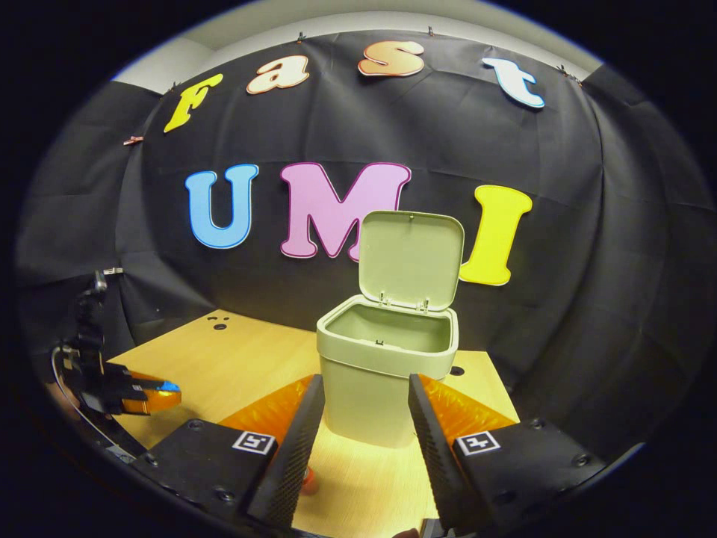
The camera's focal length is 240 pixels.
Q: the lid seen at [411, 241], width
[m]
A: 0.193
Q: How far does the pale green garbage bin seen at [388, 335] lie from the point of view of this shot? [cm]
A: 51.1
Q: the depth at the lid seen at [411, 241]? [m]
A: 0.427
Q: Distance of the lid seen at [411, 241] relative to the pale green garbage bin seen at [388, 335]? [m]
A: 0.235
